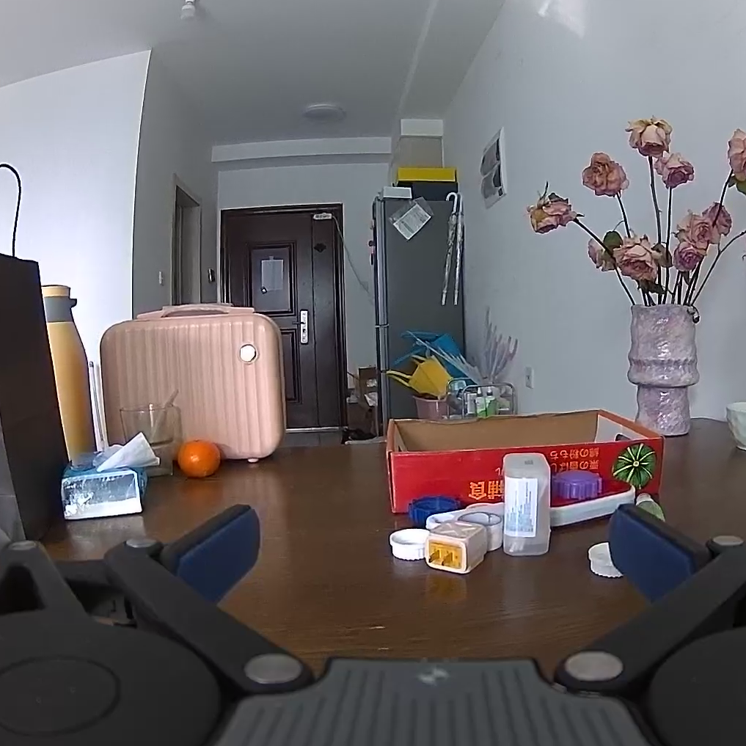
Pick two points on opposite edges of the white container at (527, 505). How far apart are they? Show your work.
Actual span: about 4.1 cm
Edge pixels: (503, 505), (549, 505)
Apparent span = 549 - 503 = 46 px
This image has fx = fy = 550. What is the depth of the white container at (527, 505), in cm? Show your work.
Depth = focal length * actual span / apparent span = 550 * 4.1 / 46 = 49.0 cm
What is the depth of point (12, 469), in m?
0.411
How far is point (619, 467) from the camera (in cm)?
60.5
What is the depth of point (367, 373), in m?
4.580
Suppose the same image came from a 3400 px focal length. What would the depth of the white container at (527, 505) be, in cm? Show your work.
Depth = focal length * actual span / apparent span = 3400 * 4.1 / 46 = 303.0 cm
